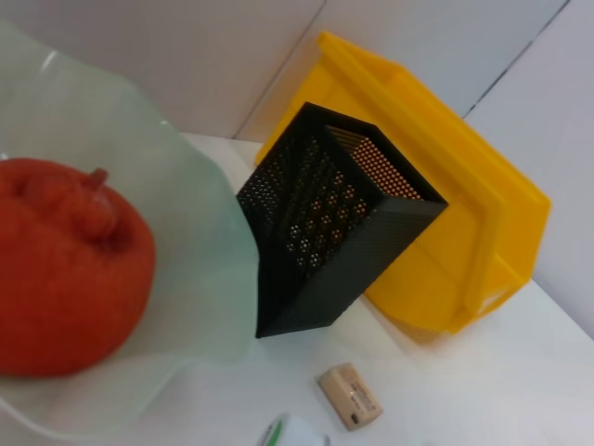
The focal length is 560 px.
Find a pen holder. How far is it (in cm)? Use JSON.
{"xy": [334, 233], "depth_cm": 27.8}
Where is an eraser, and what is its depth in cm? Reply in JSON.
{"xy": [350, 397], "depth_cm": 29.8}
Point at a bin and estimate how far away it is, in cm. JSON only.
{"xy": [445, 186], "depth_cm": 36.6}
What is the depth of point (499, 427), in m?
0.392
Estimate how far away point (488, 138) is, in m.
0.754
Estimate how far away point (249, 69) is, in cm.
43.0
